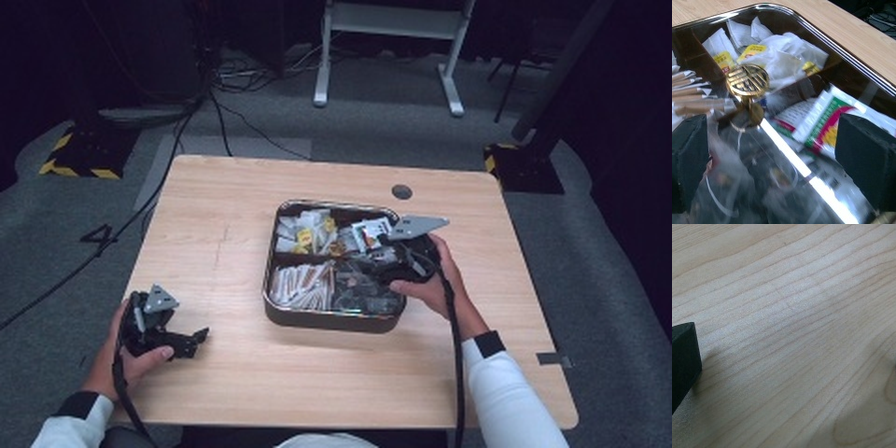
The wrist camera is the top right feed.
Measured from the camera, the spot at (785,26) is 270 mm away.
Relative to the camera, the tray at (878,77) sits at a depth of 211 mm.
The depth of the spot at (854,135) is 90 mm.
